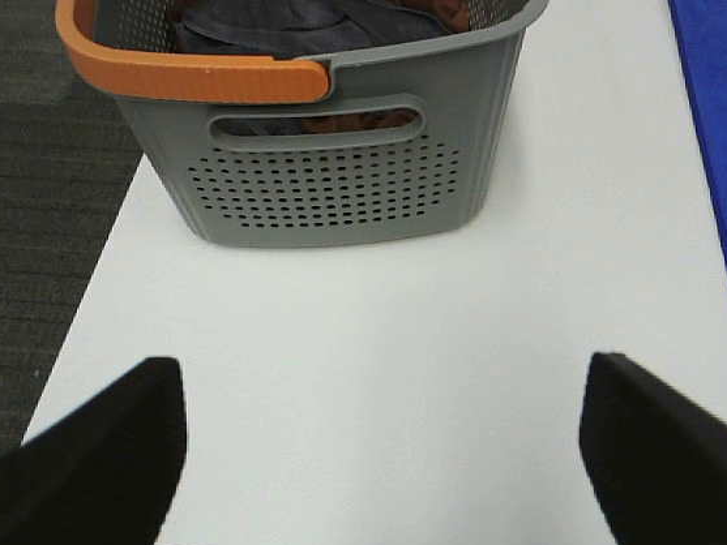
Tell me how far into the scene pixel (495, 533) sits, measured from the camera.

around 378 mm

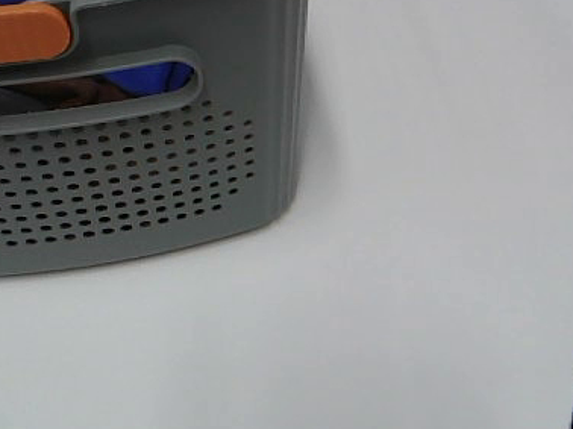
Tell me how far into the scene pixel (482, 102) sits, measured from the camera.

around 538 mm

